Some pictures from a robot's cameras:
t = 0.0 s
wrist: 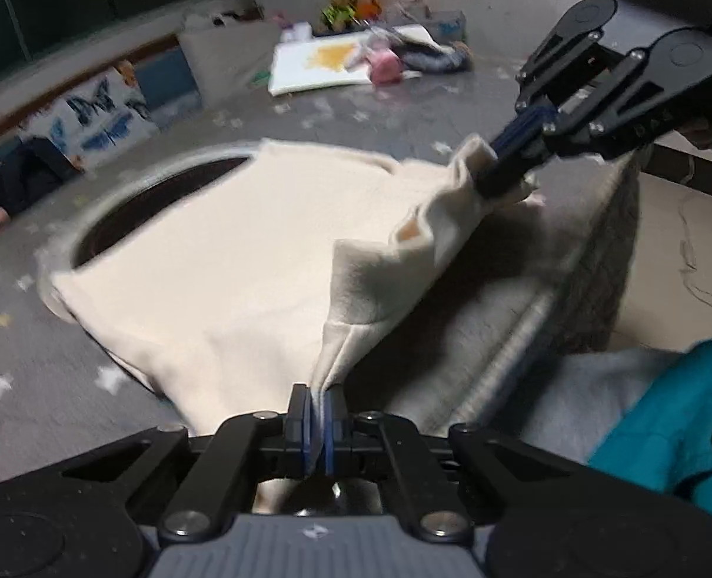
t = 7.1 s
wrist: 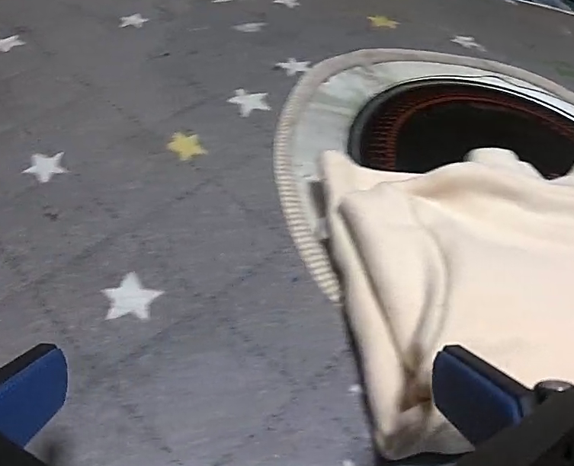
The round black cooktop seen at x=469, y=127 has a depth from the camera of 362 millimetres.
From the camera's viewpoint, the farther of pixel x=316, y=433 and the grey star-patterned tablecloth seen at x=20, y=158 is the grey star-patterned tablecloth seen at x=20, y=158.
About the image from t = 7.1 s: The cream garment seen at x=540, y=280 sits 260 millimetres from the camera.
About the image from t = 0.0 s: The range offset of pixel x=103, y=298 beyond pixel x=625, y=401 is 43 millimetres.
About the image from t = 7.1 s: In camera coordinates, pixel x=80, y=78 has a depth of 336 millimetres.
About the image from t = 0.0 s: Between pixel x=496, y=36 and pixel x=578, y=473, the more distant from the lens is pixel x=496, y=36.
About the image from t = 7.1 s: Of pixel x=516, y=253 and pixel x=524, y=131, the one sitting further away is pixel x=524, y=131.
